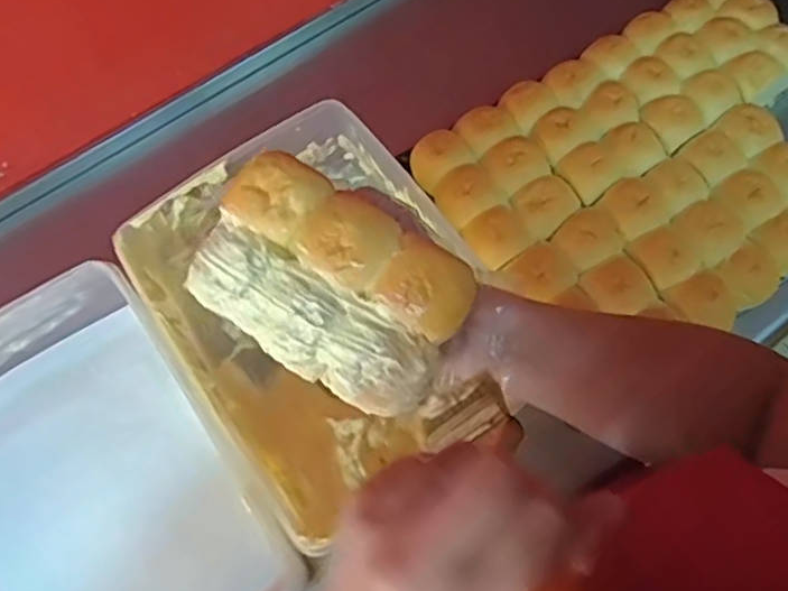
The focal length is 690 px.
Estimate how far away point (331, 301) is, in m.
0.386
